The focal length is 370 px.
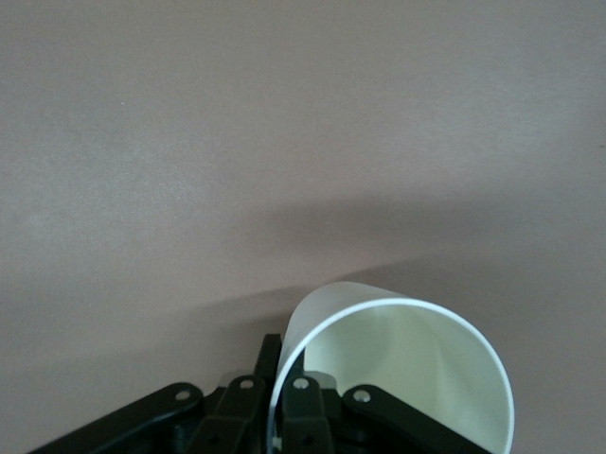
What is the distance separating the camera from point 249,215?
0.689 feet

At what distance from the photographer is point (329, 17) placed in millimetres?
208

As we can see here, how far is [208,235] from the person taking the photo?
0.21 m

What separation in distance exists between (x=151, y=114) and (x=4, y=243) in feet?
0.35

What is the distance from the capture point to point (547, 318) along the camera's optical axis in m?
0.23

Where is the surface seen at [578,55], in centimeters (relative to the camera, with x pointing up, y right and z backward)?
(10.8, 16.6, -22.3)

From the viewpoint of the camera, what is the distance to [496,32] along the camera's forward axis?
0.22m

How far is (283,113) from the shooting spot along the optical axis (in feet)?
0.68

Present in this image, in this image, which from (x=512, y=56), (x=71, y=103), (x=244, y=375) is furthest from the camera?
(x=512, y=56)

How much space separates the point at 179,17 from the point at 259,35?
0.04 m

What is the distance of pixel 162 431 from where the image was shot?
100 mm

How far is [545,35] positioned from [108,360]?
32.2 cm

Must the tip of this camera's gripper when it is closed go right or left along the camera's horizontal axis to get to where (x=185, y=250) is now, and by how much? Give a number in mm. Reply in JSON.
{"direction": "left", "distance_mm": 58}

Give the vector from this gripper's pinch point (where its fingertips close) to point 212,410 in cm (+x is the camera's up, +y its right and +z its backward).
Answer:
(0.6, -1.9, 5.1)

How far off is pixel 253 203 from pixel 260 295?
0.175 feet

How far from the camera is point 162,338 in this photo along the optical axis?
21.0cm

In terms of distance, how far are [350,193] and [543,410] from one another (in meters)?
0.19

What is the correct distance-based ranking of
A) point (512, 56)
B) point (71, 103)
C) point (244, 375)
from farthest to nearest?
point (512, 56)
point (71, 103)
point (244, 375)

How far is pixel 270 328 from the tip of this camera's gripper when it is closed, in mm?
52

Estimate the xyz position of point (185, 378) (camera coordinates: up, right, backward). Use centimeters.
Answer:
(-8.6, -7.0, -21.2)

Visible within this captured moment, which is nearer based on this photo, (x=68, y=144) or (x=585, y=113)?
(x=68, y=144)

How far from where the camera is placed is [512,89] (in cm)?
22.0

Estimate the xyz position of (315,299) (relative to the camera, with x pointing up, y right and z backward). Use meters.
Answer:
(-0.034, 0.005, -0.183)

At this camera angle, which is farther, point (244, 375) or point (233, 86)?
point (233, 86)

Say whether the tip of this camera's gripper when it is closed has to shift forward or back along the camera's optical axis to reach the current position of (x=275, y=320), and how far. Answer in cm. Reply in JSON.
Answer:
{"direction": "forward", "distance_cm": 5.0}

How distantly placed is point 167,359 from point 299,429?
0.14 metres

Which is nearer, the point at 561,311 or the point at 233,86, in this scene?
the point at 233,86
